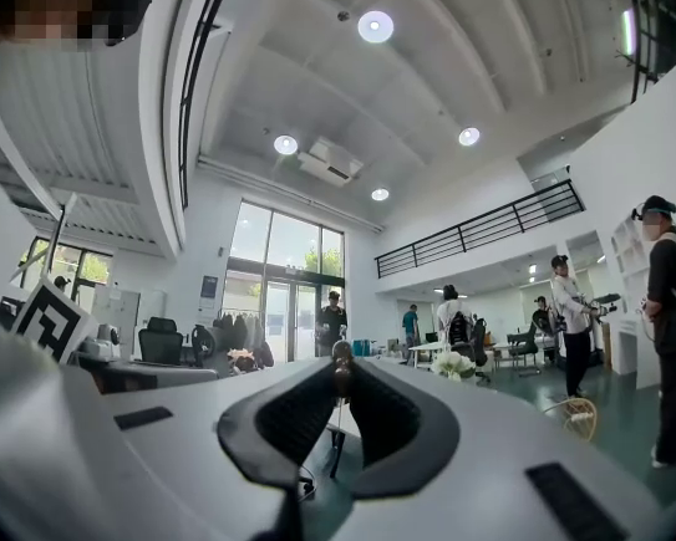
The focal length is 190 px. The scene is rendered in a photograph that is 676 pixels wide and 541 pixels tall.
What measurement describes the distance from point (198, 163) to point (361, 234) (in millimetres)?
5360

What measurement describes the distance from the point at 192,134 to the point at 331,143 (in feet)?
9.635

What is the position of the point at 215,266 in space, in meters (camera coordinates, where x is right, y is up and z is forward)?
(-2.616, 0.076, 3.657)

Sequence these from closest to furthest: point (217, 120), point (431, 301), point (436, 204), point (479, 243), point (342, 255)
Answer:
point (217, 120) < point (479, 243) < point (436, 204) < point (342, 255) < point (431, 301)

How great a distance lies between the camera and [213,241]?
3.728 m

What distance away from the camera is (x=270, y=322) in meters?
4.341

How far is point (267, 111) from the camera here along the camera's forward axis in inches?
138.39

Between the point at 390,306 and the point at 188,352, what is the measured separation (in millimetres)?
6026

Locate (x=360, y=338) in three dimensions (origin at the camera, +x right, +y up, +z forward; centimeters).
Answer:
(67.6, -208.0, 551.5)

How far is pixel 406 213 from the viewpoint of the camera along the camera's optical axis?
5.894 metres

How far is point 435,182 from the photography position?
506.2 cm

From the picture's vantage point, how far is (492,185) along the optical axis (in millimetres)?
3697

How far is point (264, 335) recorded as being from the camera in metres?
3.819

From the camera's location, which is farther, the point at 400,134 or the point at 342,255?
the point at 342,255

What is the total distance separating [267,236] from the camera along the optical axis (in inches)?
187.38

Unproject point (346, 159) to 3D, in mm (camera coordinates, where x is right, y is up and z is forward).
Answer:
(211, 2782, 4329)

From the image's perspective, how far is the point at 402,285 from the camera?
551.3 centimetres

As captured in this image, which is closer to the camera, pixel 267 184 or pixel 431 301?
pixel 267 184

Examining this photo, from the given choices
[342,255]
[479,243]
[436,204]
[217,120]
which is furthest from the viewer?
[342,255]

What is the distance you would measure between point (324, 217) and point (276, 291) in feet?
9.080

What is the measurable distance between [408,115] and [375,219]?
3.819 meters

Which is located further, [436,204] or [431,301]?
[431,301]

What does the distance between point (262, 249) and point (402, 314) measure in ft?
17.976
